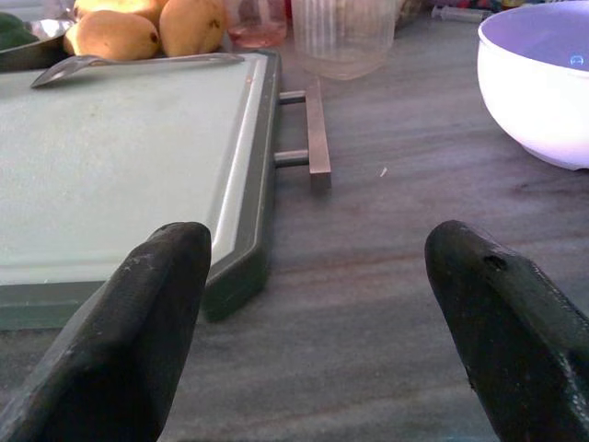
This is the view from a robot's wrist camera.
Input: Quick one: depth of the surface at <258, 412>? In cm, please.
Output: around 12.1 centimetres
Input: Quick one: depth of the surface at <125, 217>? In cm, please.
Output: around 17.0 centimetres
Input: Quick one: depth of the surface at <343, 228>? In cm, please.
Output: around 18.2 centimetres
Input: Quick one: depth of the surface at <296, 140>? In cm, please.
Output: around 24.0 centimetres
Input: Quick one: depth of the surface at <342, 297>? In cm, please.
Output: around 15.2 centimetres
